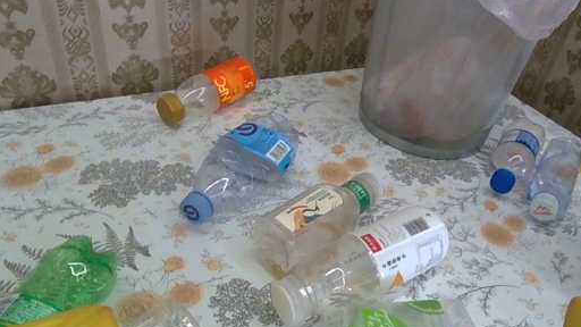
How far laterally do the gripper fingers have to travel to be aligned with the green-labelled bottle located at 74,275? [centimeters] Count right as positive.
-20.5
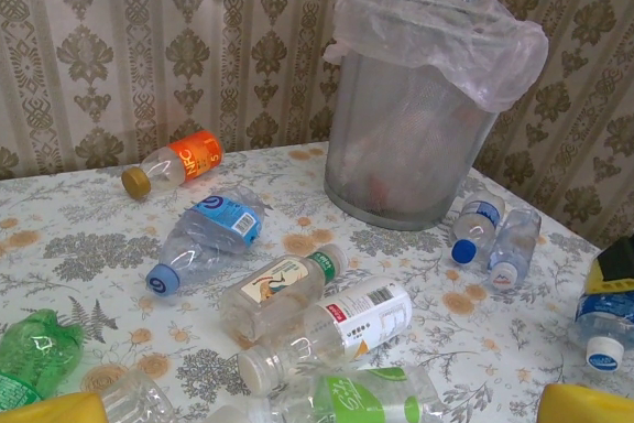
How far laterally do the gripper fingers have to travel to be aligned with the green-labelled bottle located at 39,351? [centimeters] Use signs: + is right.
-21.7
